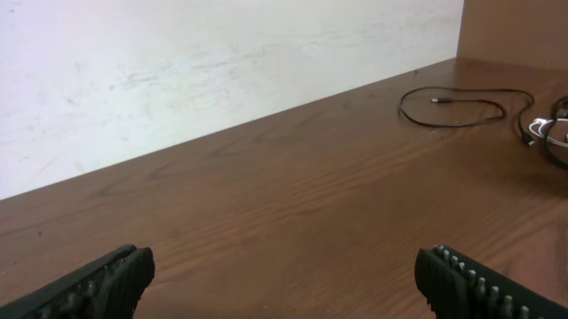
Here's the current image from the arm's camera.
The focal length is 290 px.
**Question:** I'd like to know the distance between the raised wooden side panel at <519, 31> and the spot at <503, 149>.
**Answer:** 55.5 cm

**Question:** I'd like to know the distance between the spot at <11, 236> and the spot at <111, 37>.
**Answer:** 33.1 cm

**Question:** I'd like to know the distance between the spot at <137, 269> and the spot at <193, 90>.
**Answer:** 52.8 cm

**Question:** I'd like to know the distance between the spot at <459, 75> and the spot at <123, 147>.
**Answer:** 84.7 cm

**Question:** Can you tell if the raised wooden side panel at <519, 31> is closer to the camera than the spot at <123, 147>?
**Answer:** No

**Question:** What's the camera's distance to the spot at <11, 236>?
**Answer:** 39.8 cm

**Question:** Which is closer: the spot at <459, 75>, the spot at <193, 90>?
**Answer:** The spot at <193, 90>

